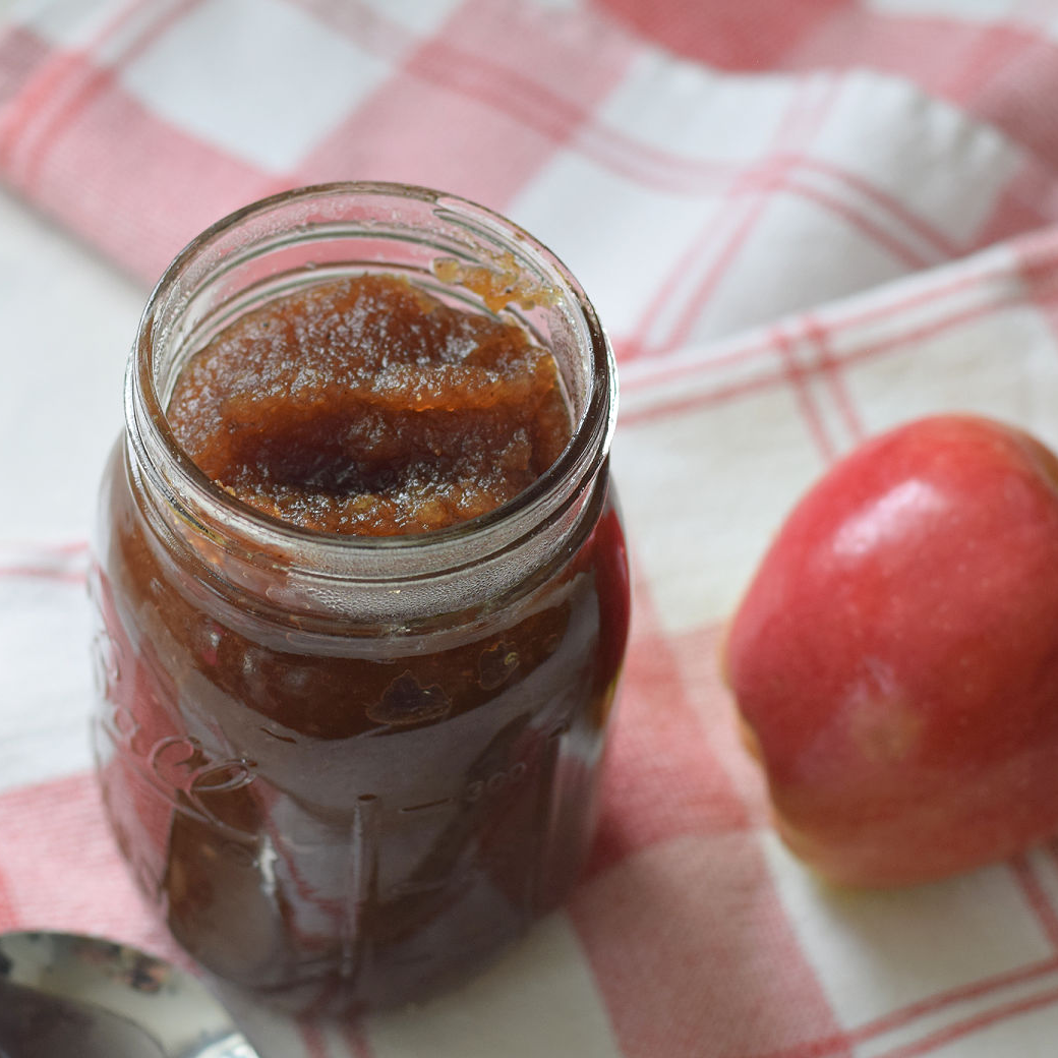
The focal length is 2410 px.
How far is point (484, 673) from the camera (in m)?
0.358
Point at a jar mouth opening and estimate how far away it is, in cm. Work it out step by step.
Position in the image: (298, 536)
Opposite edges: (129, 371), (613, 374)
Size in the image = sqrt((613 - 129)**2 + (374 - 371)**2) = 484 px
True size ~ 7.0 cm
Distance from the camera = focal length * true size / size in the image = 2410 * 7.0 / 484 = 34.9 cm
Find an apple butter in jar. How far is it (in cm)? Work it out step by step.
Position in the image: (357, 592)
Opposite edges: (339, 1007), (381, 183)
Size in the image = sqrt((381 - 339)**2 + (1007 - 183)**2) = 825 px
True size ~ 12.6 cm
Distance from the camera = focal length * true size / size in the image = 2410 * 12.6 / 825 = 36.8 cm
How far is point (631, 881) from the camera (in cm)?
45.4
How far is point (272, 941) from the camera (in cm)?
41.4
